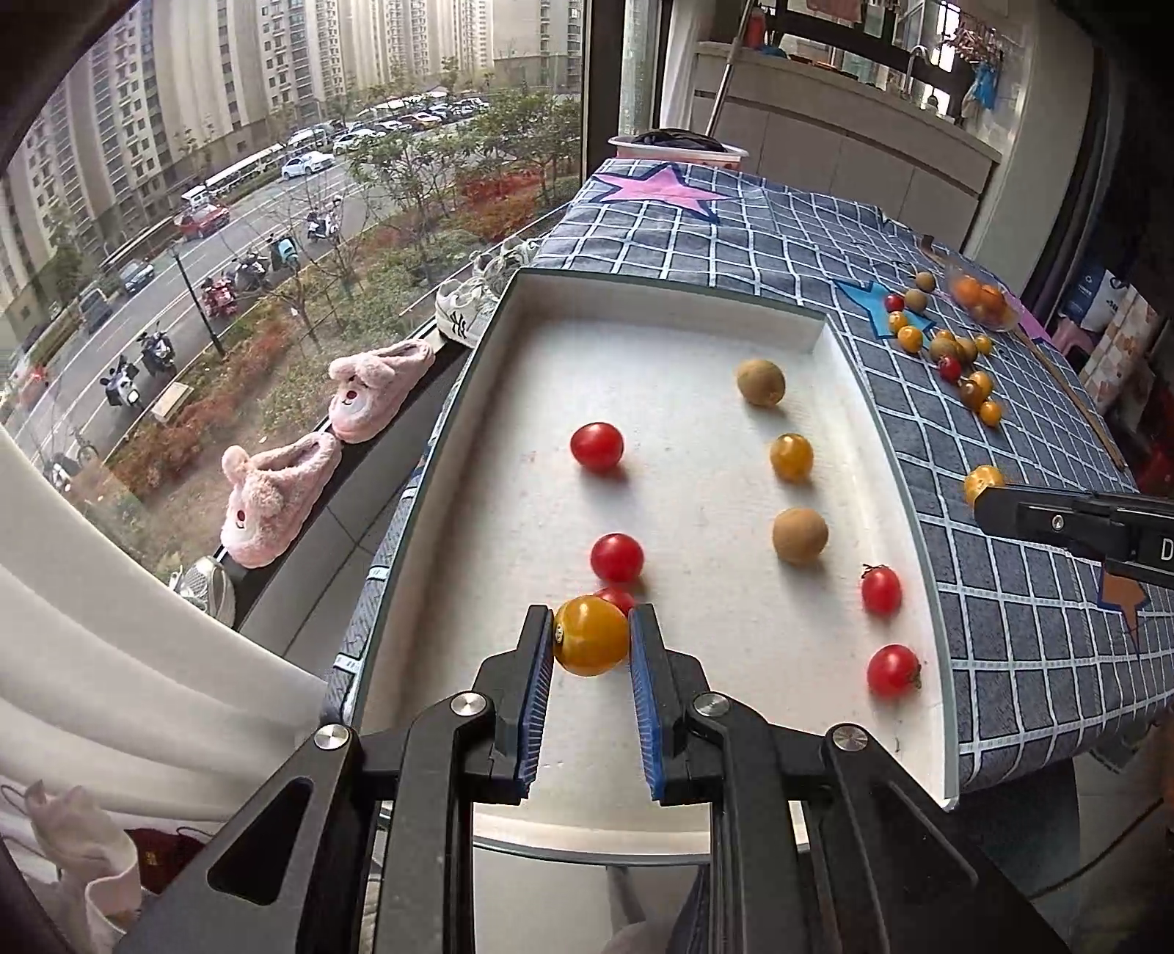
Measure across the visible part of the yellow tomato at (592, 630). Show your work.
Actual size ≈ 2.1 cm
Edge pixels: (592, 595), (592, 676)
Size in the image = 676 - 595 = 81 px
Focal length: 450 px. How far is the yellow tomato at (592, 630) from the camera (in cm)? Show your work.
Depth = focal length · actual size / size in the image = 450 · 2.1 / 81 = 11.7 cm
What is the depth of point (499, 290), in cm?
82.9
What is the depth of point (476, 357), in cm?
21.1
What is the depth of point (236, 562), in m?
0.531
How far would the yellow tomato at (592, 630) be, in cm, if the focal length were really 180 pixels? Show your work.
Depth = focal length · actual size / size in the image = 180 · 2.1 / 81 = 4.7 cm
